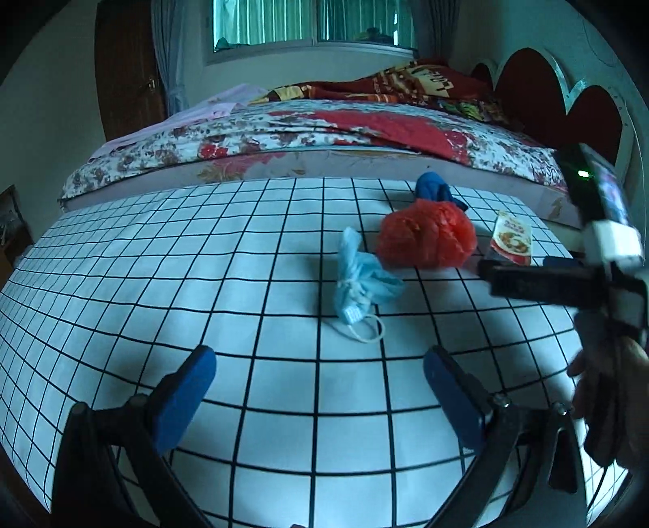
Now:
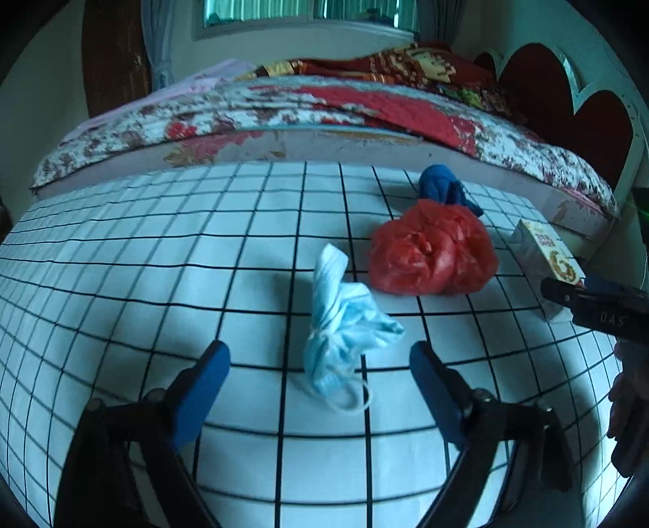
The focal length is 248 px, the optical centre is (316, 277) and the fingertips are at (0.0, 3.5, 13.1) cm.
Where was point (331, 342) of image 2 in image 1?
[353, 285]
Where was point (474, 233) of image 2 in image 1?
[455, 220]
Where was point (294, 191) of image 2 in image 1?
[316, 200]
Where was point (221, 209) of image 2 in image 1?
[258, 213]
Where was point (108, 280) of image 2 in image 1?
[162, 266]
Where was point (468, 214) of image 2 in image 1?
[454, 208]
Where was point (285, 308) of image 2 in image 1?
[317, 277]
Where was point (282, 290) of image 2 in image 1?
[314, 266]
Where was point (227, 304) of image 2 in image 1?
[272, 276]
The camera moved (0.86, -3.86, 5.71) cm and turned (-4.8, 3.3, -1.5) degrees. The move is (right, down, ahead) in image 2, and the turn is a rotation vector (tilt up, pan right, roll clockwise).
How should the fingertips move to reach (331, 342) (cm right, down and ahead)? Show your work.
In image 1: (353, 285)
Lens distortion: small
With the camera's turn undone = (353, 285) rotated by (4.8, -3.3, 1.5) degrees = (339, 265)
Disparity in y = 265 - 342 = -77 px
Pixels from centre = 265 - 277 = -12 px
Depth = (focal length * move down - pixels from centre * move ahead) / disparity = (248 * (-3.86) - (-12) * 5.71) / (-77) = (-957.28 - (-68.52)) / (-77) = -888.76 / (-77) = 11.5 cm
Right of the camera = (x - centre x) * depth / focal length = (331 - 316) * 11.5 / 248 = 0.7 cm
Down from the camera = (y - centre y) * depth / focal length = (342 - 277) * 11.5 / 248 = 3.0 cm
Offset = (right, down, depth) - fingertips = (0.7, 3.0, 11.5) - (0.0, 3.5, 13.1) = (0.7, -0.5, -1.6) cm
Would closing now pinch that exact spot? yes
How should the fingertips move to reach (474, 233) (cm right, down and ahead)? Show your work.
In image 1: (455, 220)
Lens distortion: noticeable, but triangulation still works here
With the camera's turn undone = (455, 220) rotated by (4.8, -3.3, 1.5) degrees = (441, 203)
Disparity in x = 441 - 474 = -33 px
Pixels from centre = 441 - 316 = 125 px
Depth = (focal length * move right - pixels from centre * move ahead) / disparity = (248 * 0.86 - 125 * 5.71) / (-33) = (213.28 - 713.75) / (-33) = -500.47 / (-33) = 15.2 cm
Right of the camera: about 11.5 cm
Down from the camera: about -3.1 cm
Offset = (right, down, depth) - fingertips = (11.5, -3.1, 15.2) - (0.0, 3.5, 13.1) = (11.5, -6.6, 2.1) cm
Would closing now pinch that exact spot? no
